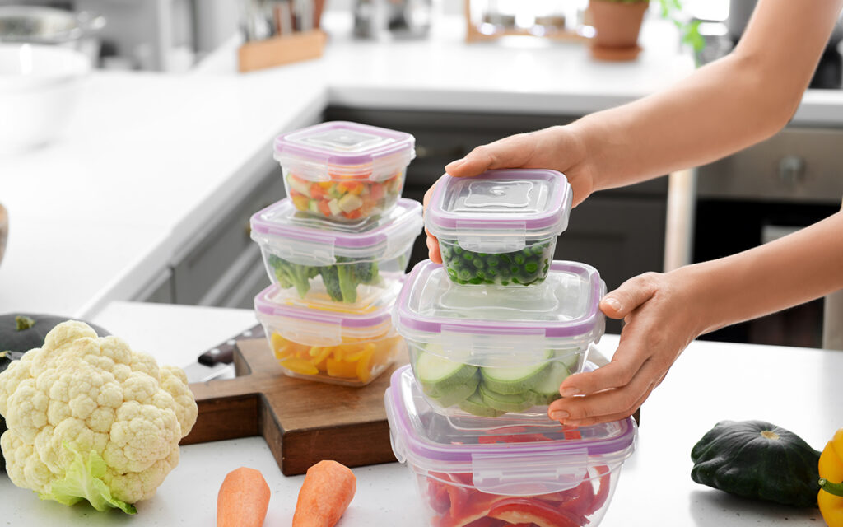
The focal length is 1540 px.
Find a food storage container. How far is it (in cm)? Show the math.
Position in the image: (499, 338)
Edge pixels: (410, 349), (603, 325)
Size in the image = √((603 − 410)² + (349 − 325)²) = 194 px
Real size ≈ 14.7 cm
Distance from the camera = focal length × real size / size in the image = 1540 × 14.7 / 194 = 116.7 cm
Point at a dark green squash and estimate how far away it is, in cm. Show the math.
Position in the image: (758, 463)
Edge pixels: (694, 448), (818, 478)
Size in the image = √((818 − 694)² + (478 − 448)²) = 128 px
Real size ≈ 10.3 cm
Distance from the camera = focal length × real size / size in the image = 1540 × 10.3 / 128 = 123.9 cm
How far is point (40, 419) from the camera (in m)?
1.198
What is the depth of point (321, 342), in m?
1.376
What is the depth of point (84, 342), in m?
1.223
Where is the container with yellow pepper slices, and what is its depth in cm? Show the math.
Position in the image: (328, 339)
Edge pixels: (258, 319), (405, 352)
Size in the image = √((405 − 258)² + (352 − 319)²) = 151 px
Real size ≈ 13.5 cm
Distance from the camera = focal length × real size / size in the image = 1540 × 13.5 / 151 = 137.7 cm
